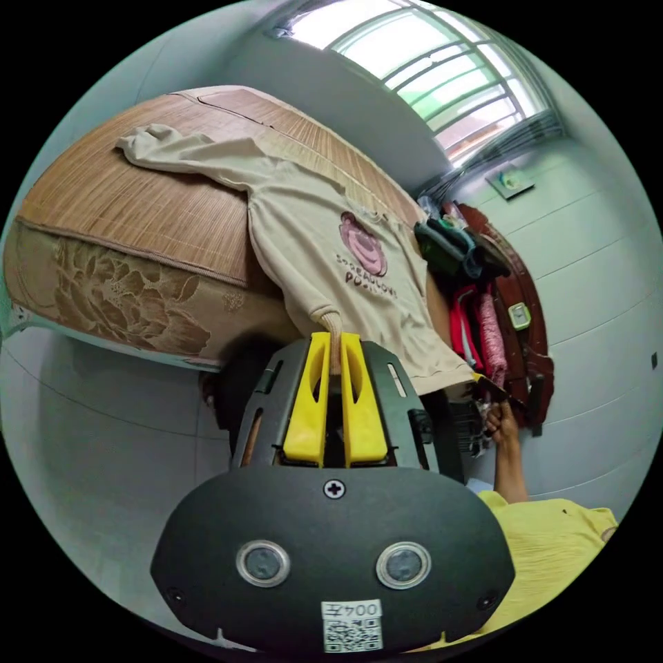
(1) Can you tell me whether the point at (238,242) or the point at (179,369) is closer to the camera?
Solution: The point at (238,242)
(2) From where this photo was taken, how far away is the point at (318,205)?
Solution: 42.6 cm
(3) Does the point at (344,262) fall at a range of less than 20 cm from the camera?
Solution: Nope
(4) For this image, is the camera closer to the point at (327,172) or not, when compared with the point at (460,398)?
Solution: Yep
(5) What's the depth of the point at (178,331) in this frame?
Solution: 25.2 cm
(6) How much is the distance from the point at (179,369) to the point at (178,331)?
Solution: 51.3 cm
